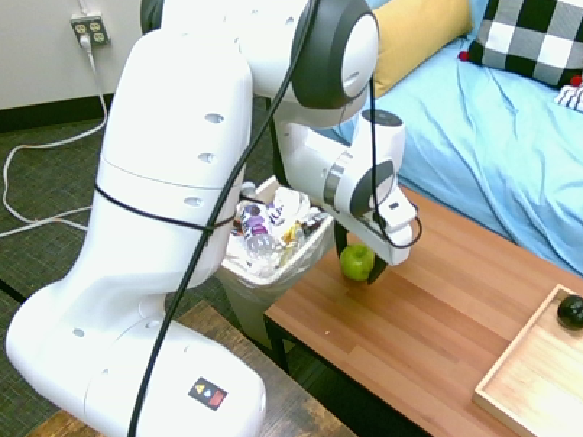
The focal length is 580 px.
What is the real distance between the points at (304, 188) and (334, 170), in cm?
6.4
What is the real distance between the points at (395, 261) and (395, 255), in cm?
1.5
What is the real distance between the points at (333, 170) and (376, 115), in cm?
12.2
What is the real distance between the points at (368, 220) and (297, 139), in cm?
25.5
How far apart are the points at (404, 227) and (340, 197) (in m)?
0.168
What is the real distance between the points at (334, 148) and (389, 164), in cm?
8.8
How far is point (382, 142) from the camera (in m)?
0.885
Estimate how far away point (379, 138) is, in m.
0.885
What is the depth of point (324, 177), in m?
0.868
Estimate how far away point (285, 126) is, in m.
0.795
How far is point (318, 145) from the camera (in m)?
0.885
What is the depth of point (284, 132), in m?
0.813
